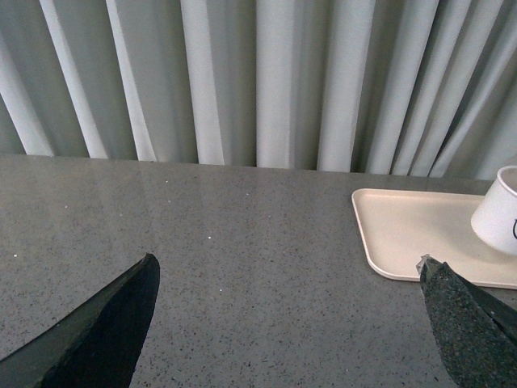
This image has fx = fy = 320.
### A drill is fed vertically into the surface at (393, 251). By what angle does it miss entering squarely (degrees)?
Approx. 0°

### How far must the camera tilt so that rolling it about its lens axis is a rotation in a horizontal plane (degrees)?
Approx. 60°

